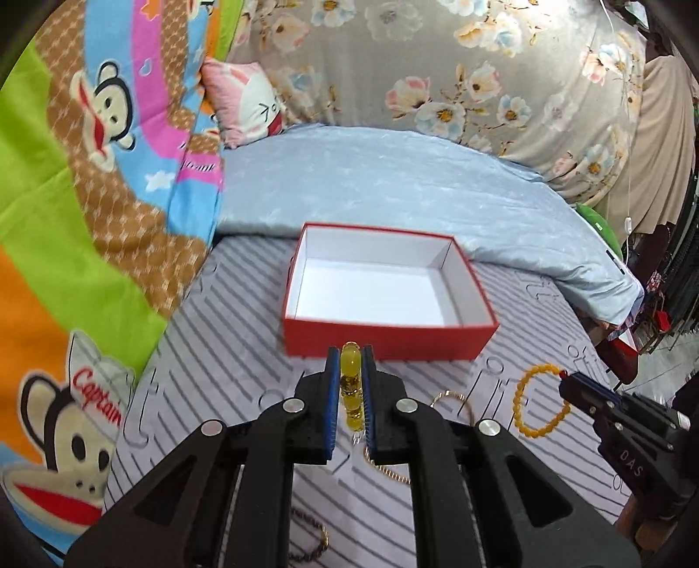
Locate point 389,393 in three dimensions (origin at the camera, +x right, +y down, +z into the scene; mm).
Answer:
(13, 36, 81)

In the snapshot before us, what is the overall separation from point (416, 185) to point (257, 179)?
1.232 ft

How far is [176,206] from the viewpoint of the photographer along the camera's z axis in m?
0.395

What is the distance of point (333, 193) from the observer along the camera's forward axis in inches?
20.53

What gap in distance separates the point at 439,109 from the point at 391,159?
1.471 feet

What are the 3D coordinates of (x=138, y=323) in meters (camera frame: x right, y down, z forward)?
(-0.269, 0.050, 0.262)

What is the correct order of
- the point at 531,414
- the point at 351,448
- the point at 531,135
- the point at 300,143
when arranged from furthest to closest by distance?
the point at 531,135 > the point at 300,143 > the point at 531,414 > the point at 351,448

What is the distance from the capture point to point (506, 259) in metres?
0.448

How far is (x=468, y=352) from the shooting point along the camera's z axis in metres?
0.287

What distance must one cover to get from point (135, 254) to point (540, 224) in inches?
36.06

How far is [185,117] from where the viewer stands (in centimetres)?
48.8

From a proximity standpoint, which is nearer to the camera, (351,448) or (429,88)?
(351,448)

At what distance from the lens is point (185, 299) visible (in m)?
0.325

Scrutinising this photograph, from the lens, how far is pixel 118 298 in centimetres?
23.5

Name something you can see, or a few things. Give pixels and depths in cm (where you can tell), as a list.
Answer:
- striped sheet (227, 362): 26.4 cm
- red box (388, 338): 26.1 cm
- yellow bracelet (351, 384)

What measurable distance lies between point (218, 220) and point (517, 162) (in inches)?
49.22

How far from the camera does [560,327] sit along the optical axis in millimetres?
350

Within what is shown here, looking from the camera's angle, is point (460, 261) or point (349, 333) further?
point (460, 261)
